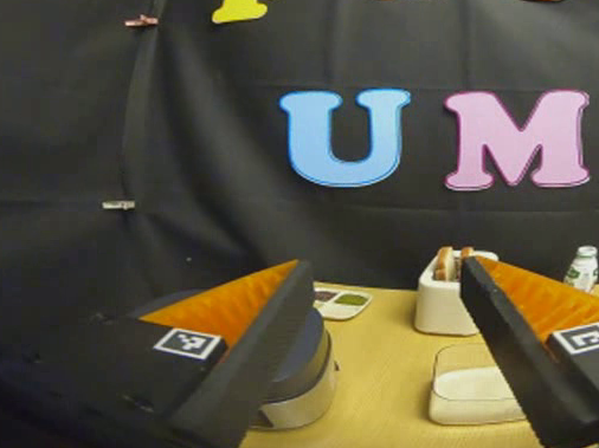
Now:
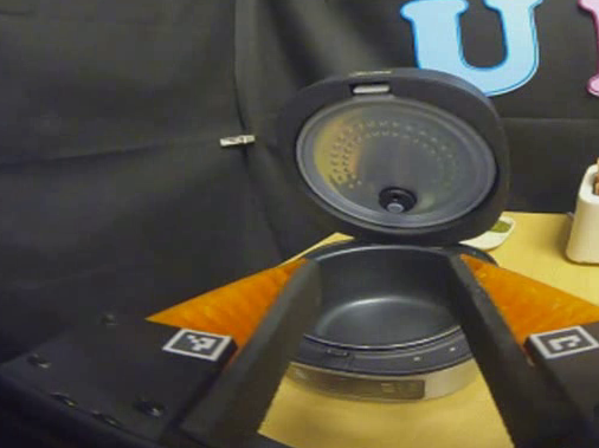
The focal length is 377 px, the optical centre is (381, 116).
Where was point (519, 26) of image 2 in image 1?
[385, 124]
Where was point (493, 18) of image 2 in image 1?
[362, 115]
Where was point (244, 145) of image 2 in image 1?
[125, 211]
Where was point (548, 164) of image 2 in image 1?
[405, 248]
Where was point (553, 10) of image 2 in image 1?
[419, 110]
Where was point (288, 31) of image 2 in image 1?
[176, 105]
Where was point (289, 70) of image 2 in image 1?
[172, 145]
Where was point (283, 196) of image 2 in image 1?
[160, 259]
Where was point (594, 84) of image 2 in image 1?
[451, 180]
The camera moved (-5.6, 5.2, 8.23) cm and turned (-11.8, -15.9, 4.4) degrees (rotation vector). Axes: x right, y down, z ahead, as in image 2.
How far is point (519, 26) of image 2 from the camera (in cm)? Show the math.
Match in image 1: (385, 124)
Lens distortion: too large to triangulate
Depth ~ 78.8 cm
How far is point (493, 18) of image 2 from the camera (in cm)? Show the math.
Match in image 1: (362, 115)
Lens distortion: too large to triangulate
Depth ~ 80.4 cm
